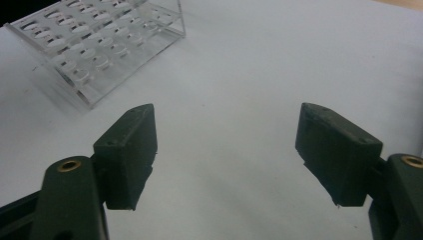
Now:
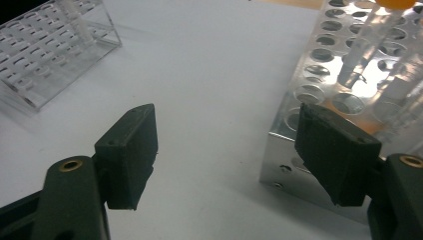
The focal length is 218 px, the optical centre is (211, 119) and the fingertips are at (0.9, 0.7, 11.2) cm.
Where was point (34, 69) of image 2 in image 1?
[91, 58]
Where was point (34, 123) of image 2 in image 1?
[86, 121]
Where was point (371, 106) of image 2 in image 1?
out of view
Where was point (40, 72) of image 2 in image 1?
[98, 63]
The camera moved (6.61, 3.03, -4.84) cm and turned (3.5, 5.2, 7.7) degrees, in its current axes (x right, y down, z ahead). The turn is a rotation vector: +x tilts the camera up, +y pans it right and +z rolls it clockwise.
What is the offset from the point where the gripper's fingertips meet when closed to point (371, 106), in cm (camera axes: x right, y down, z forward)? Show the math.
Match in image 1: out of view, so can't triangulate
Depth ~ 13.4 cm
Right of the camera ~ 10.0 cm
Down from the camera ~ -0.8 cm
Offset = (right, down, depth) - fingertips = (10.0, -0.8, 13.4) - (0.9, 0.7, 11.2) = (9.1, -1.5, 2.2) cm
Is that point where the fingertips would close? no
